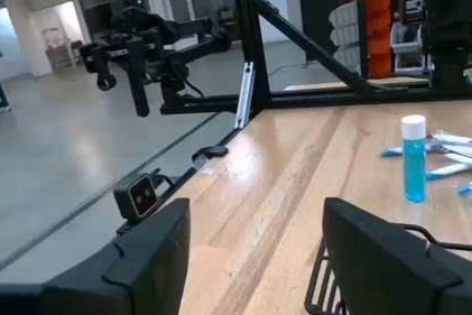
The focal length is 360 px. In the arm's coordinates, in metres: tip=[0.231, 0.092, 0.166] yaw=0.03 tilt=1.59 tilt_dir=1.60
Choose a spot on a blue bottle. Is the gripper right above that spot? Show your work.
Blue bottle: pixel (413, 121)
Where the gripper would land: below the image
Error right in the image: about 0.171 m
Error up in the image: about 0.256 m
Image right, in the arm's axes = (cos(yaw), sin(yaw)) = (cos(0.03), sin(0.03)) = (1.000, 0.030)
Image up, in the arm's axes = (-sin(yaw), cos(yaw)) = (-0.030, 1.000)
Move = error right * image right + error up * image up = 0.171 * (1.000, 0.030) + 0.256 * (-0.030, 1.000) = (0.163, 0.261) m
Target = tip + move = (0.231, 0.092) + (0.163, 0.261) = (0.394, 0.353) m
Length of the move = sqrt(0.163^2 + 0.261^2) = 0.308 m
Lined up (within 0.02 m)? 0.308 >= 0.02, so no
